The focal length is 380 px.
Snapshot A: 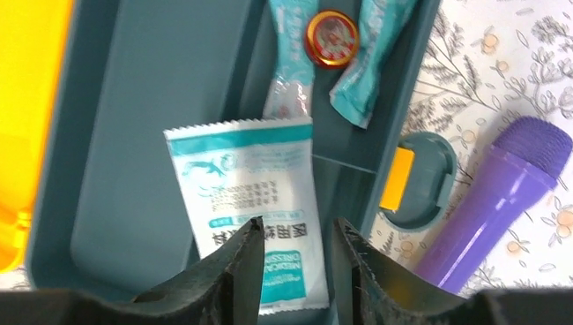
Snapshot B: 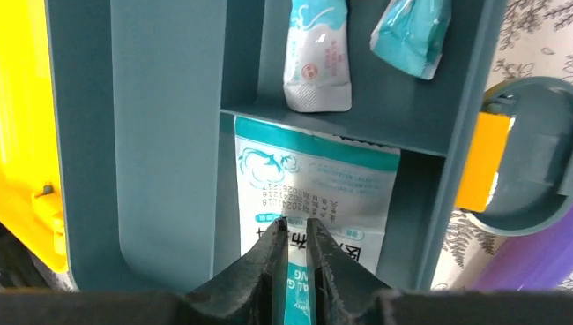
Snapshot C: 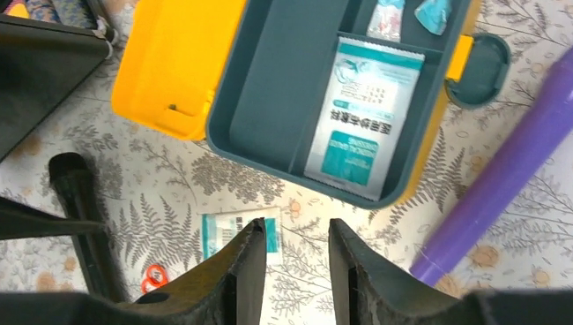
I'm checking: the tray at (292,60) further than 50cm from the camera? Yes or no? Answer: No.
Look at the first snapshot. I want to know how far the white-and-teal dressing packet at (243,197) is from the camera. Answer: Measured from the camera, the white-and-teal dressing packet at (243,197) is 17.8cm away.
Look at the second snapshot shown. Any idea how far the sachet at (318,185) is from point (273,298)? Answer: The real-world distance between the sachet at (318,185) and point (273,298) is approximately 5.4cm.
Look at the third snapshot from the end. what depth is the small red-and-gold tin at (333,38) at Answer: The distance from the camera to the small red-and-gold tin at (333,38) is 17.6cm.
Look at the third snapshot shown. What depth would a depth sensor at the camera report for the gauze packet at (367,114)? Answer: The z-distance from the camera to the gauze packet at (367,114) is 26.5cm.
